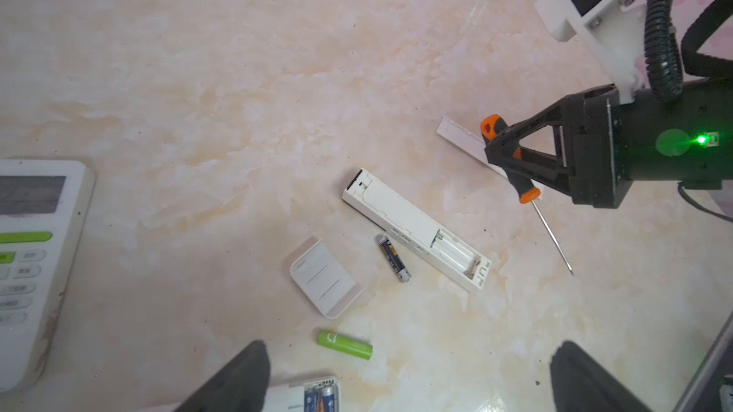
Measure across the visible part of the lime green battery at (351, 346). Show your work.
True size ≈ 4.3 cm
Edge pixels: (318, 336), (371, 353)
Apparent size = √((371 - 318)² + (353 - 336)²) = 56 px
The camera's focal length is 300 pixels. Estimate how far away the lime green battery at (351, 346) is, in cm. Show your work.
Depth = focal length · true size / apparent size = 300 · 4.3 / 56 = 23.0 cm
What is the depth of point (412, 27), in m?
0.44
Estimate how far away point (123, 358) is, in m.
0.20
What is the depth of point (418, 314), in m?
0.27
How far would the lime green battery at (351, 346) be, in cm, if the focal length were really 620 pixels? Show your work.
Depth = focal length · true size / apparent size = 620 · 4.3 / 56 = 47.6 cm
